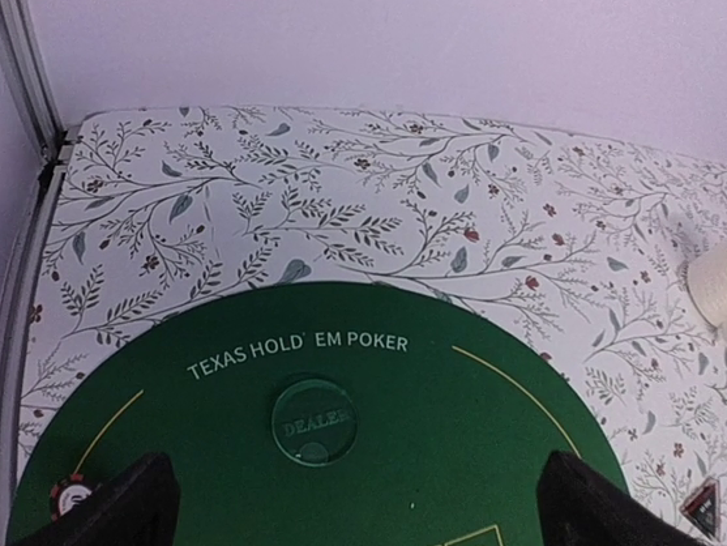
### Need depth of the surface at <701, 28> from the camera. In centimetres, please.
The surface at <701, 28> sits about 39.9 centimetres away.

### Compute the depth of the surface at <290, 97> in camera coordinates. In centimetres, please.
Roughly 44.4 centimetres.

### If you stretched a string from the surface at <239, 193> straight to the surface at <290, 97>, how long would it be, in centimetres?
Best guess: 13.7 centimetres.

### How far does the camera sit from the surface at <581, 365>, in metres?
Roughly 0.366 metres.

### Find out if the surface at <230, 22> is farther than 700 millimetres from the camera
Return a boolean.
false

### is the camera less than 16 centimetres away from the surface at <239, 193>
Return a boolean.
false

